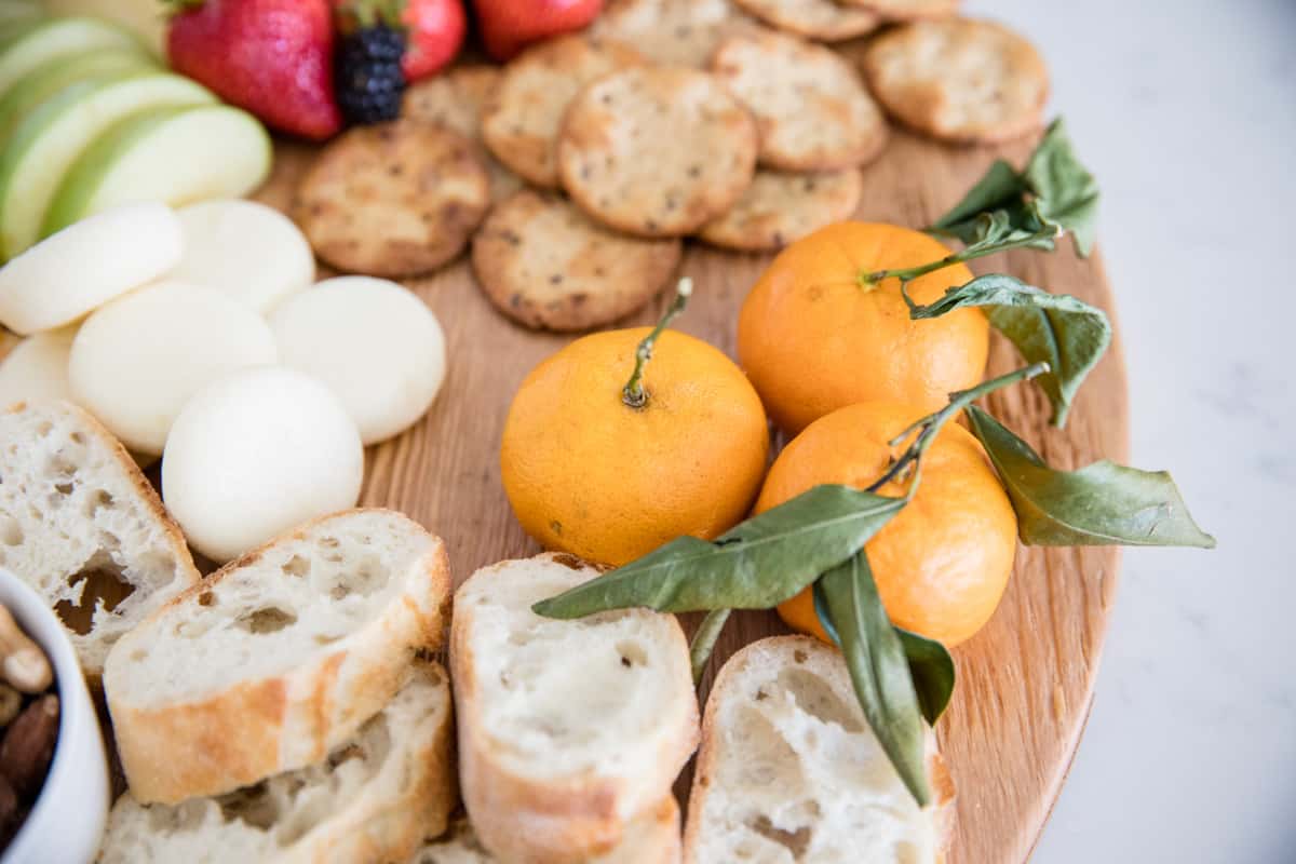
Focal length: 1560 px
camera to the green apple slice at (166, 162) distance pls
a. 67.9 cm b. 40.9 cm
b

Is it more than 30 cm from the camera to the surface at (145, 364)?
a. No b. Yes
b

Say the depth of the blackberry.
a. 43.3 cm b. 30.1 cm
a

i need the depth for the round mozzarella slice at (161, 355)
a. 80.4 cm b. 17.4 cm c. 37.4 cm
c

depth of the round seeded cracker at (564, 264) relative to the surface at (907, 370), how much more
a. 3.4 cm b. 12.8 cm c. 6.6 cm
c

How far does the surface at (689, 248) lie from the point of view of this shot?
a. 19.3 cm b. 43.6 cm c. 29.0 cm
b

